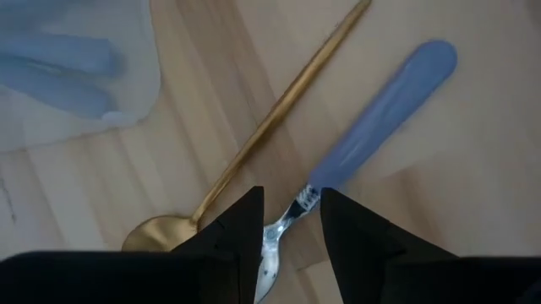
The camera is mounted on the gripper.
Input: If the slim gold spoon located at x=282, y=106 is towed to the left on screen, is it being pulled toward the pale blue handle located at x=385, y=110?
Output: no
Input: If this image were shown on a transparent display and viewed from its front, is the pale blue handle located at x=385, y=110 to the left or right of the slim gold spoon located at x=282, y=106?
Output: right
